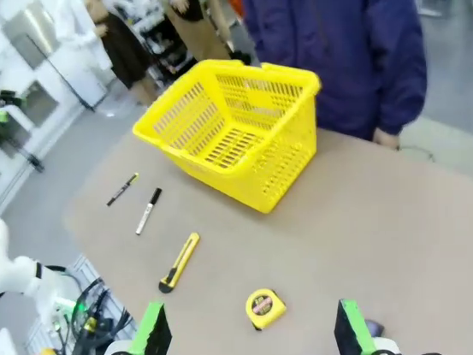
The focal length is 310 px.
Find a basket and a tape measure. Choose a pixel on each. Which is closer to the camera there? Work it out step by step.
Basket: at (233, 122), depth ≈ 80.6 cm
Tape measure: at (266, 306), depth ≈ 50.9 cm
Depths: 50.9 < 80.6
Closer to the camera: tape measure
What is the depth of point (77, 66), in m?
3.212
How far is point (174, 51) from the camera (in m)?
2.788
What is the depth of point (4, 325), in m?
2.139
